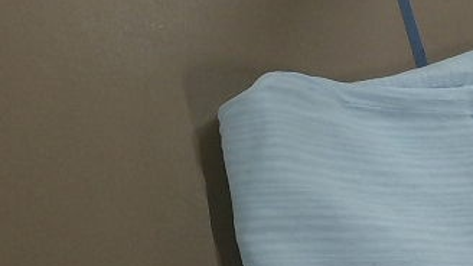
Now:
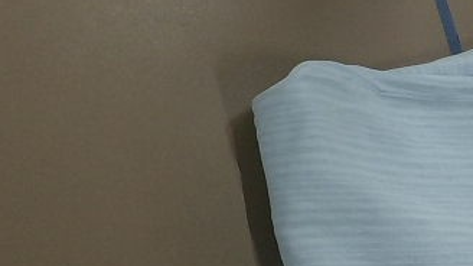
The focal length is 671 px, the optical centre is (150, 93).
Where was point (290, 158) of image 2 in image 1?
[253, 167]
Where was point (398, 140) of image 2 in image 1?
[360, 150]
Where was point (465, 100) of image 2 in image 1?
[427, 111]
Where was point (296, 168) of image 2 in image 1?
[258, 176]
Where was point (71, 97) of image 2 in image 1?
[40, 107]
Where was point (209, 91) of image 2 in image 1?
[176, 102]
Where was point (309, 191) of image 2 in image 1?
[270, 199]
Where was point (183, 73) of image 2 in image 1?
[151, 83]
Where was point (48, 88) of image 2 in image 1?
[17, 99]
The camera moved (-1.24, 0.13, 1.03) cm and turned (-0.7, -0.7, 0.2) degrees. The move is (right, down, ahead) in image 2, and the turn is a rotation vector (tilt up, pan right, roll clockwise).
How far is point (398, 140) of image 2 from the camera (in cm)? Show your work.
In image 1: (360, 150)
Lens distortion: small
With the camera's turn undone = (360, 150) rotated by (0.7, 0.7, -0.2) degrees = (369, 141)
Parallax in x = 369 - 398 = -29 px
Pixels from centre = 369 - 150 = 219 px
Depth = (focal length * move right - pixels from centre * move ahead) / parallax = (671 * (-1.24) - 219 * 1.03) / (-29) = (-832.04 - 225.57) / (-29) = -1057.61 / (-29) = 36.5 cm
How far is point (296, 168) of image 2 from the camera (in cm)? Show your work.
In image 1: (258, 176)
Lens distortion: small
With the camera's turn undone = (258, 176) rotated by (0.7, 0.7, -0.2) degrees = (267, 167)
Parallax in x = 267 - 296 = -29 px
Pixels from centre = 267 - 150 = 117 px
Depth = (focal length * move right - pixels from centre * move ahead) / parallax = (671 * (-1.24) - 117 * 1.03) / (-29) = (-832.04 - 120.51) / (-29) = -952.55 / (-29) = 32.8 cm
